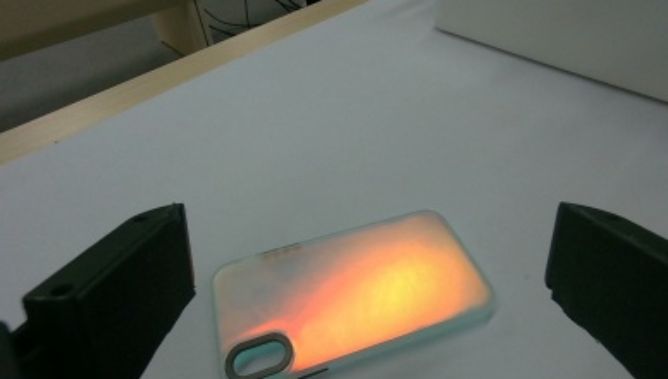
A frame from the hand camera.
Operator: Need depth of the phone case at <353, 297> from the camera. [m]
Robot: 0.211
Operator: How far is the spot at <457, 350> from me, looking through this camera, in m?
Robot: 0.187
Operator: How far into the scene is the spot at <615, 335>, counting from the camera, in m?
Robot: 0.067
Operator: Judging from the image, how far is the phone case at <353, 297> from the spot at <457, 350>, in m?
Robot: 0.060
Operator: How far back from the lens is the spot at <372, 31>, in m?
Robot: 0.452
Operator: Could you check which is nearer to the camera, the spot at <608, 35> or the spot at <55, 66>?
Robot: spot at <608, 35>
